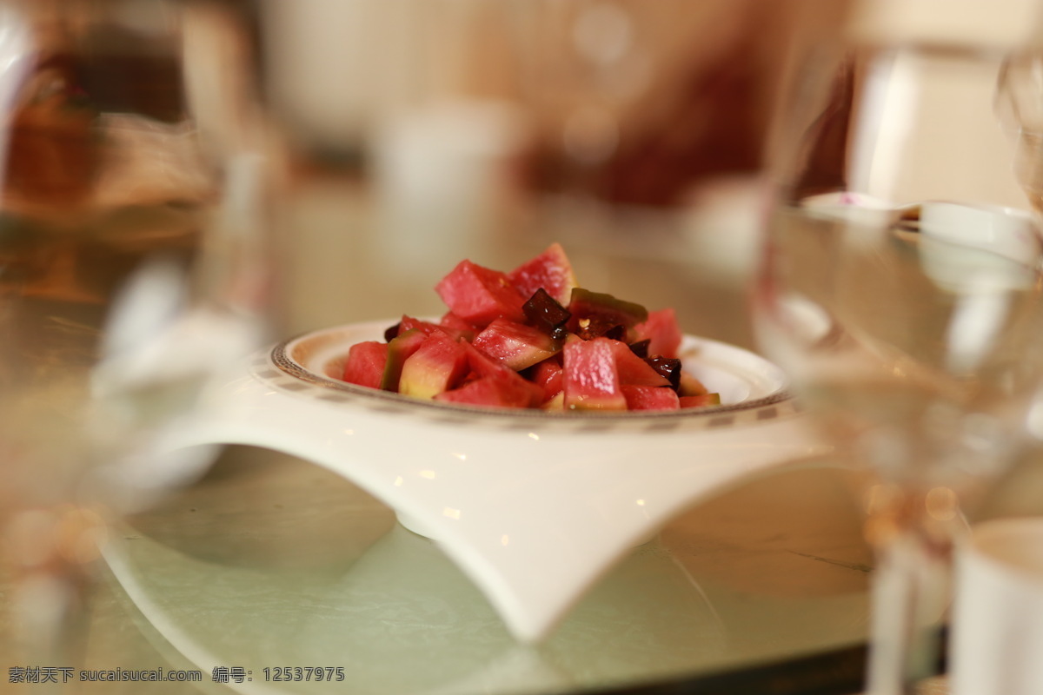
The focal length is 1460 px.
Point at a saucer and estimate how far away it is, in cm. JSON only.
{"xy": [513, 461], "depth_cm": 44.8}
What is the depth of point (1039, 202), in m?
0.428
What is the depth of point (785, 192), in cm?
42.1
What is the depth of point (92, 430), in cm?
37.9
